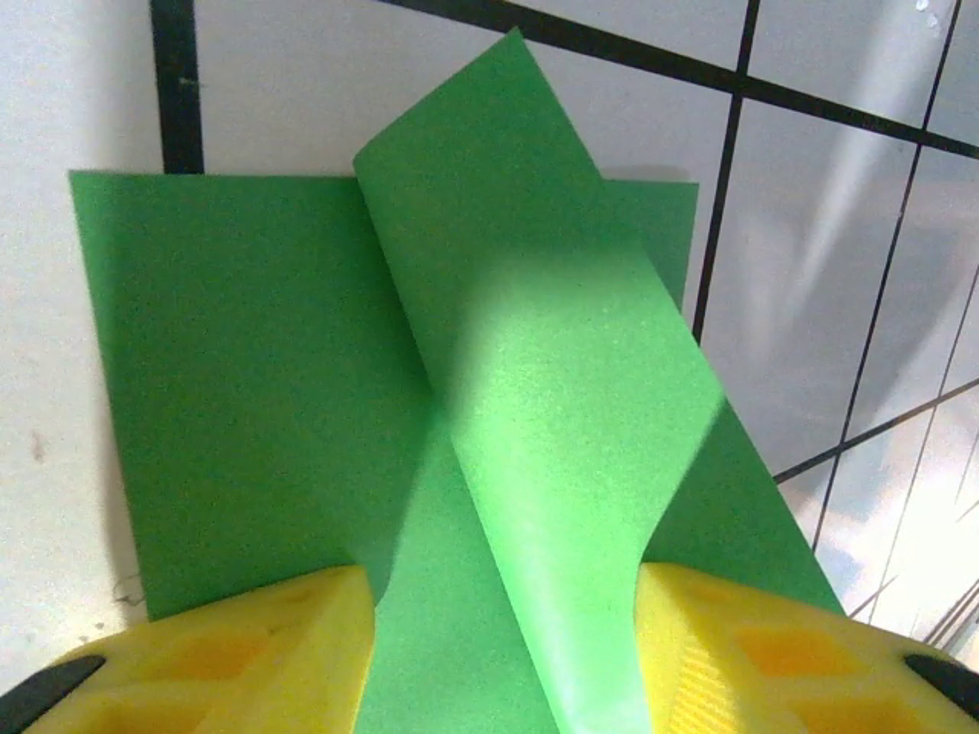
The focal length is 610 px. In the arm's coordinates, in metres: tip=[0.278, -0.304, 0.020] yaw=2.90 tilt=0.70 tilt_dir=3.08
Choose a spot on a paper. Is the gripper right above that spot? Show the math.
Paper: at (262, 384)
Where the gripper would land: (495, 590)
Offset right in the image ≈ -0.027 m
Offset up in the image ≈ 0.038 m
Image right, in the arm's axes = (cos(yaw), sin(yaw)) = (cos(2.90), sin(2.90)) = (-0.971, 0.239)
Image up, in the arm's axes = (-sin(yaw), cos(yaw)) = (-0.239, -0.971)
Move = offset right × image right + offset up × image up = -0.027 × (-0.971, 0.239) + 0.038 × (-0.239, -0.971) = (0.017, -0.043) m
Goal = tip + move = (0.278, -0.304) + (0.017, -0.043) = (0.295, -0.347) m
Distance to move = √(0.017² + (-0.043)²) = 0.046 m
Lined up (within 0.02 m)? 0.046 ≥ 0.02, so no
